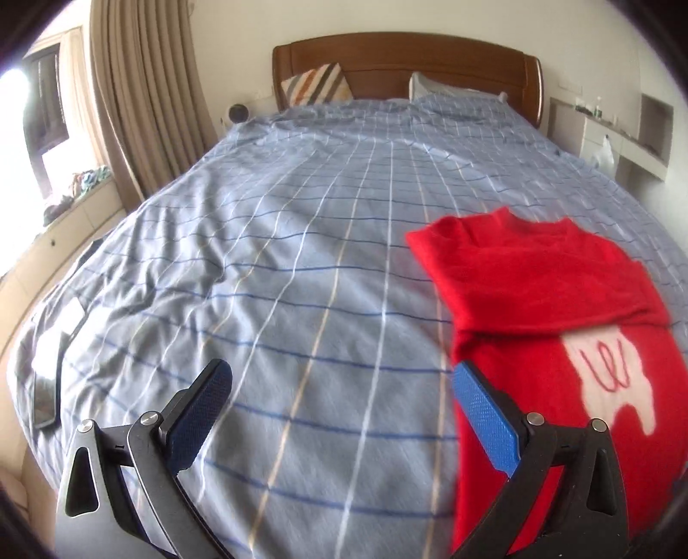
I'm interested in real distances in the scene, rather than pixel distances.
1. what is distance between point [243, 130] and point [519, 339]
Around 108.9 centimetres
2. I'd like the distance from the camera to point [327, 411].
Around 16.2 centimetres
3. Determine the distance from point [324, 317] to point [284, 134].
Around 80.2 centimetres
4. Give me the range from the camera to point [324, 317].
Around 22.2 centimetres
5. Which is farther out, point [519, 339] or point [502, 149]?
Point [502, 149]
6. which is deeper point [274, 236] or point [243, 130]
Point [243, 130]
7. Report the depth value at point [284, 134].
Around 78.7 centimetres
